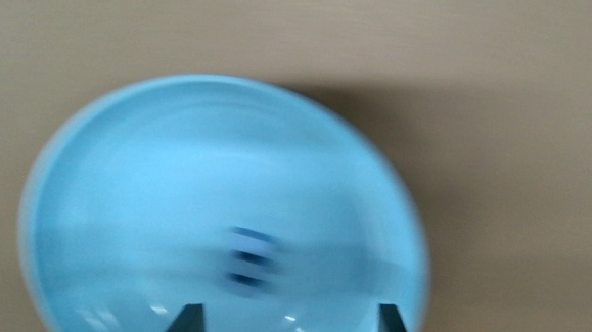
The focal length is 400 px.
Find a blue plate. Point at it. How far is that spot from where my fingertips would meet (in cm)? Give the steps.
Where the fingertips would meet: pixel (291, 320), depth ≈ 16.4 cm
Blue plate: pixel (140, 178), depth ≈ 19.7 cm
Forward = object depth - fingertip depth = 19.7 - 16.4 = 3.3 cm
Right of the fingertips ≈ -7.7 cm
Down from the fingertips ≈ -5.9 cm
Total distance = √(forward² + right² + down²) = √(3.3² + (-7.7)² + (-5.9)²) = 10.2 cm
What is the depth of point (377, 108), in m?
0.192
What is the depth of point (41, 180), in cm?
18.7
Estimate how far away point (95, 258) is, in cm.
20.6
